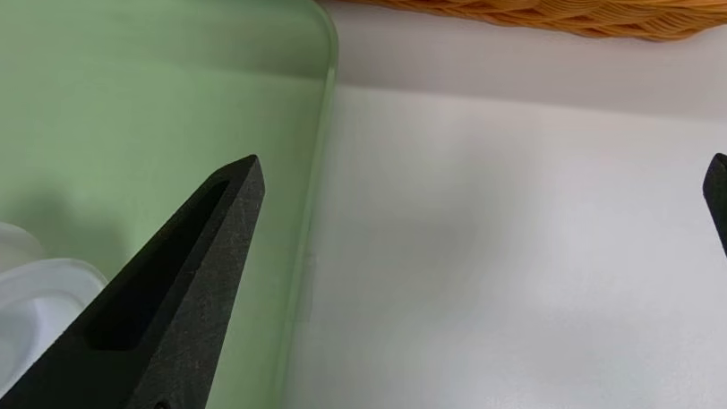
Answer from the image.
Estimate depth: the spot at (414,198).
about 0.275 m
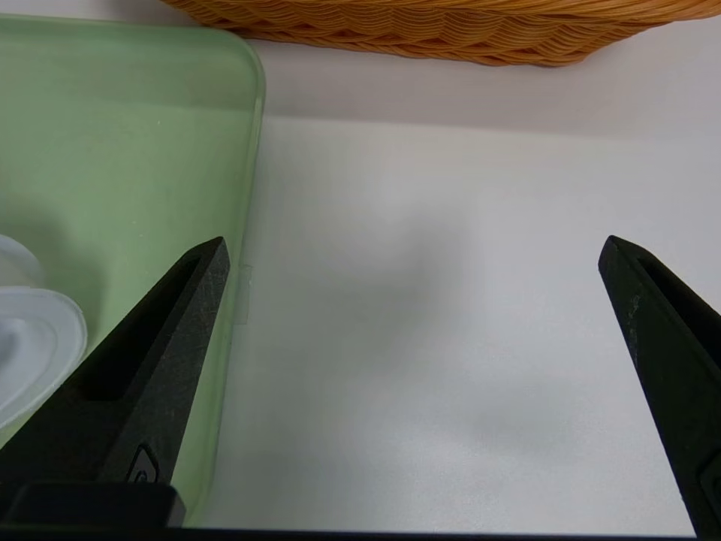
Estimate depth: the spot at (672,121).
about 0.267 m
